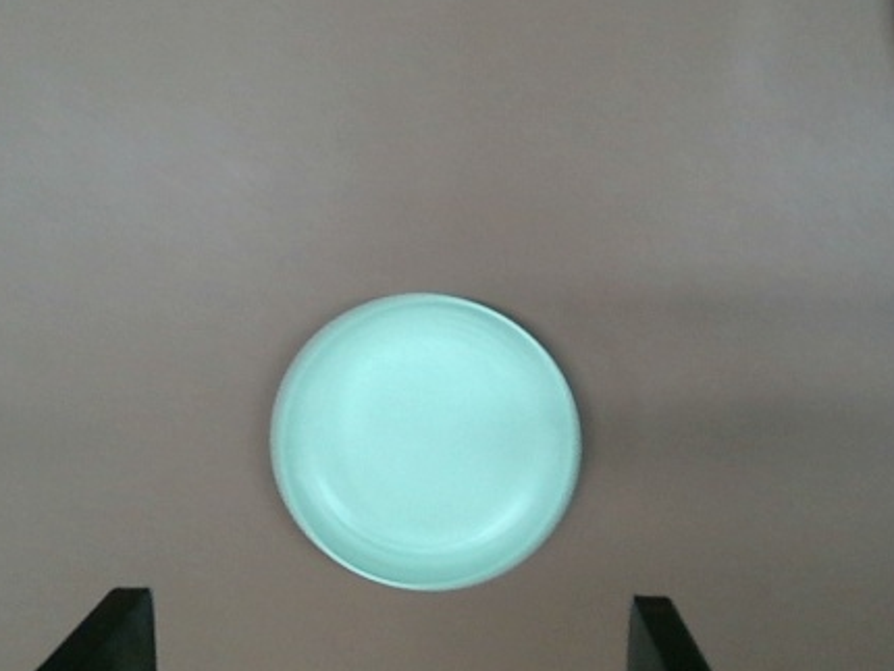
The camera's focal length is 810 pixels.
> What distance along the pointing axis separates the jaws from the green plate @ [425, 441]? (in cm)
~38.6 cm
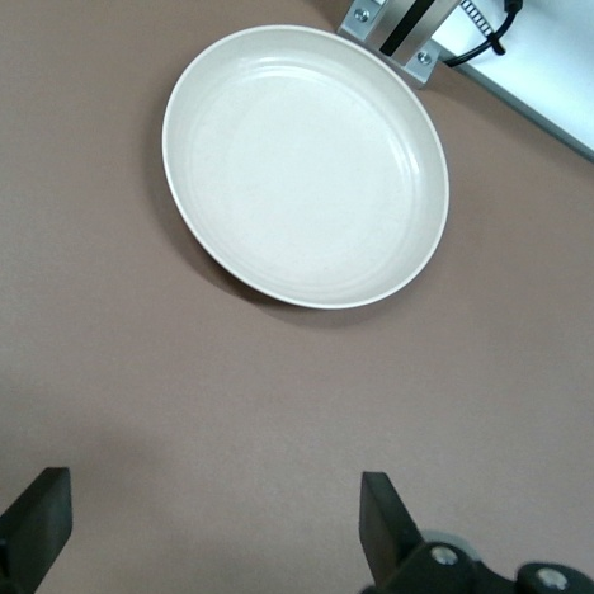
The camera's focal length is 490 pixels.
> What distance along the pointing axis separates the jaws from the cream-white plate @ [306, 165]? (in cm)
~18.9 cm
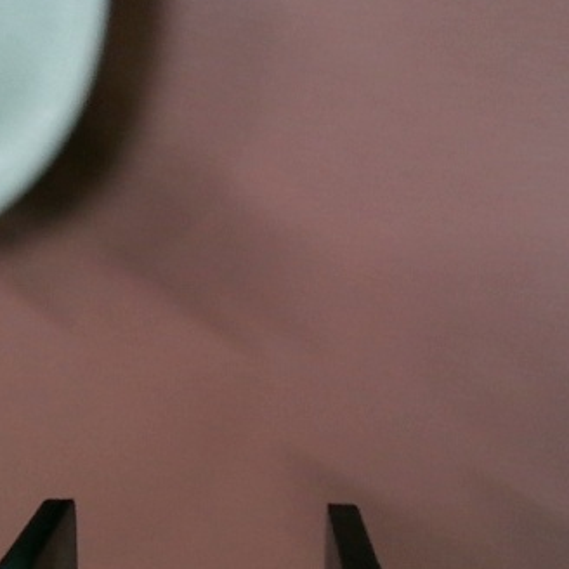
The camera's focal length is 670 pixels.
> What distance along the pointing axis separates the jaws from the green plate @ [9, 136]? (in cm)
~8.8 cm
